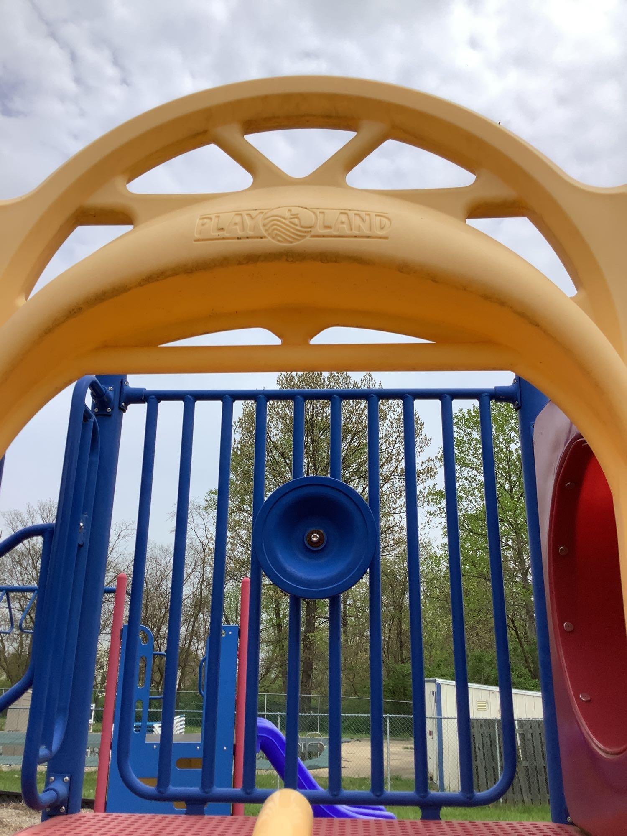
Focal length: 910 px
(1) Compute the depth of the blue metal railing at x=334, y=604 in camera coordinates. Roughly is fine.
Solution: approximately 2.1 m
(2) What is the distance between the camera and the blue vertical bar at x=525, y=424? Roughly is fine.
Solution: approximately 2.3 m
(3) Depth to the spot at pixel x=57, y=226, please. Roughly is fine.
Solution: approximately 1.8 m
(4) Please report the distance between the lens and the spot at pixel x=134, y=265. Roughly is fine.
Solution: approximately 1.6 m
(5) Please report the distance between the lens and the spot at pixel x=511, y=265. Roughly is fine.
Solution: approximately 1.6 m
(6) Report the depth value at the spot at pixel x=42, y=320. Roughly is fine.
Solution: approximately 1.6 m
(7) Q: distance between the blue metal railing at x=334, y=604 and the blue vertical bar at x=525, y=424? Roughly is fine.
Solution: approximately 0.7 m
